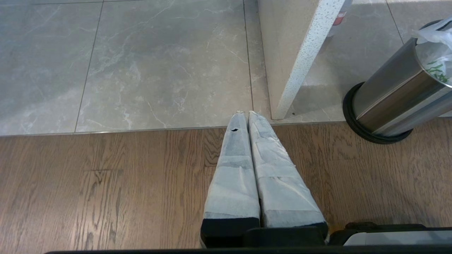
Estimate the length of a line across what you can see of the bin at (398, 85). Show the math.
Real size ≈ 18.9 cm
Edge pixels: (382, 65), (428, 120)
Apparent size = √((428 - 382)² + (120 - 65)²) = 72 px
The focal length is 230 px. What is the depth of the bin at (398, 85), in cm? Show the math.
Depth = focal length · real size / apparent size = 230 · 18.9 / 72 = 60.4 cm
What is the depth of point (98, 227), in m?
0.70
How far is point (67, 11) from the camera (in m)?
1.03
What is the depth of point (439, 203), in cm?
70.2
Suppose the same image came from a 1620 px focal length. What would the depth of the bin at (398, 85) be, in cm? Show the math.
Depth = focal length · real size / apparent size = 1620 · 18.9 / 72 = 425.2 cm
